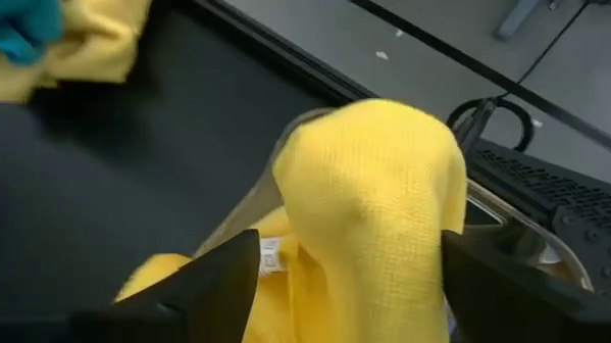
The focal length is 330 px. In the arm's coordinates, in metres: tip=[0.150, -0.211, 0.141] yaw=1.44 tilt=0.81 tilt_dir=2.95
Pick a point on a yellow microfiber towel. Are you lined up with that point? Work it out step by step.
Yellow microfiber towel: pixel (405, 183)
Spot straight below the gripper: (352, 241)
Offset right in the image ~ 0.013 m
Offset up in the image ~ 0.013 m
Image right, in the arm's axes = (cos(yaw), sin(yaw)) = (cos(1.44), sin(1.44)) = (0.130, 0.991)
Image up, in the arm's axes = (-sin(yaw), cos(yaw)) = (-0.991, 0.130)
Move = offset right * image right + offset up * image up = 0.013 * (0.130, 0.991) + 0.013 * (-0.991, 0.130) = (-0.011, 0.015) m
Goal = tip + move = (0.150, -0.211) + (-0.011, 0.015) = (0.139, -0.196) m
Distance to move = sqrt((-0.011)**2 + 0.015**2) = 0.019 m
Lined up (within 0.02 m)? 0.019 < 0.02, so yes
